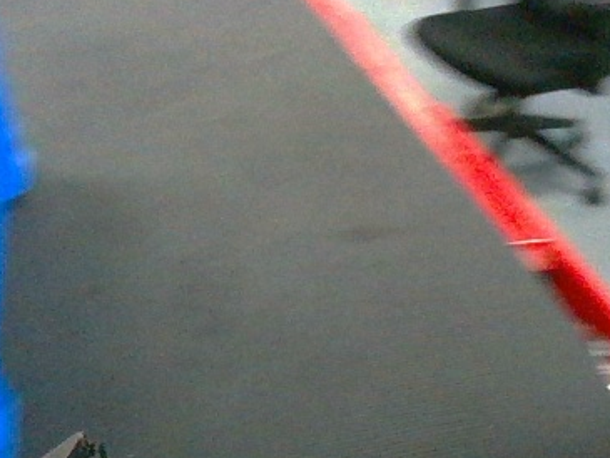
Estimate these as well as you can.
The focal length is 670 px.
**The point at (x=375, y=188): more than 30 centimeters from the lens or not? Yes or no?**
Yes

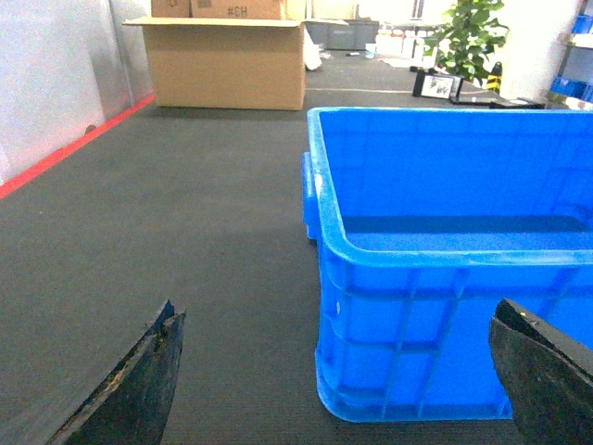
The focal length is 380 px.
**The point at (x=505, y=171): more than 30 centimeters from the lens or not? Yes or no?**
Yes

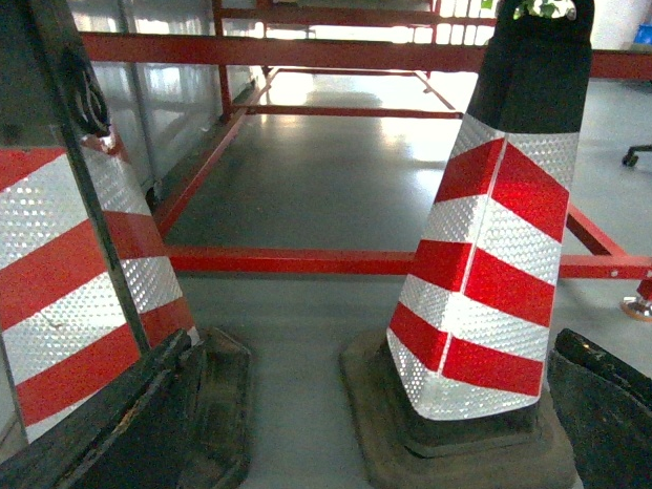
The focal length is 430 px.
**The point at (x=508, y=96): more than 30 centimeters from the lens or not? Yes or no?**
Yes

